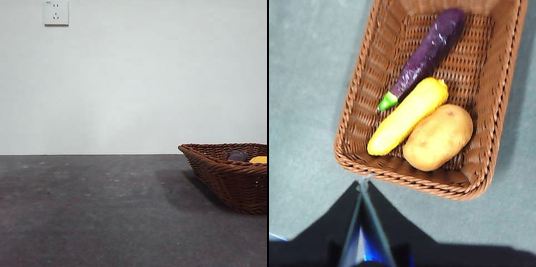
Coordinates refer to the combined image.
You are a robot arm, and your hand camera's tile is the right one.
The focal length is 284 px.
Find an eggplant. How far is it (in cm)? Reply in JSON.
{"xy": [429, 49], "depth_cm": 37.6}
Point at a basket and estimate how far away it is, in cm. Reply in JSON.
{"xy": [354, 116], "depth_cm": 38.4}
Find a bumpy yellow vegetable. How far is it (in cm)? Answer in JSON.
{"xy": [408, 115], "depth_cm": 36.1}
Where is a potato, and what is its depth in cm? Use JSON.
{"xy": [438, 137], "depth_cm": 32.8}
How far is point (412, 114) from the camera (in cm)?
35.9
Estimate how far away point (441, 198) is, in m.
0.38
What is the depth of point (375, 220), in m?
0.09
